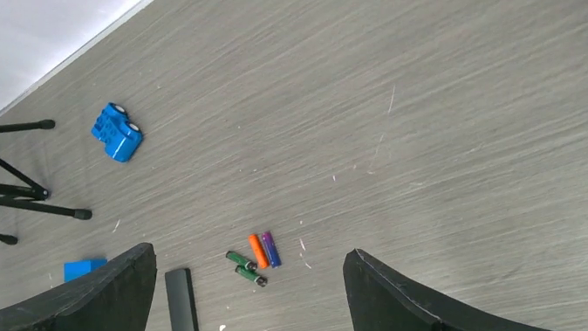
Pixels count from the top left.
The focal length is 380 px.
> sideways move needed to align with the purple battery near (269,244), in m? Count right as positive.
0.017
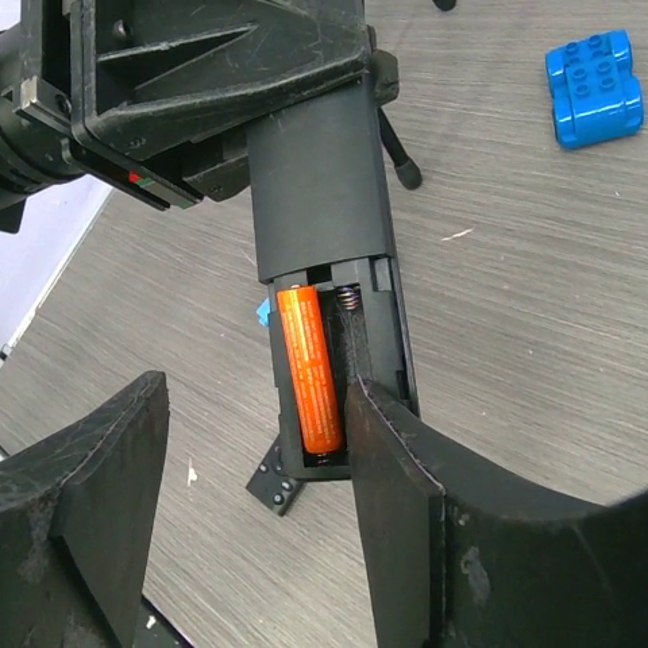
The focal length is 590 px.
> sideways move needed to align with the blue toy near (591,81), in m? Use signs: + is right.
0.235
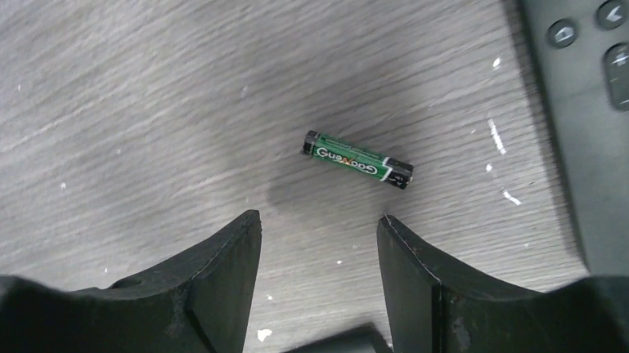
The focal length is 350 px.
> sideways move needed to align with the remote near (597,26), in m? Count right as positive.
0.080
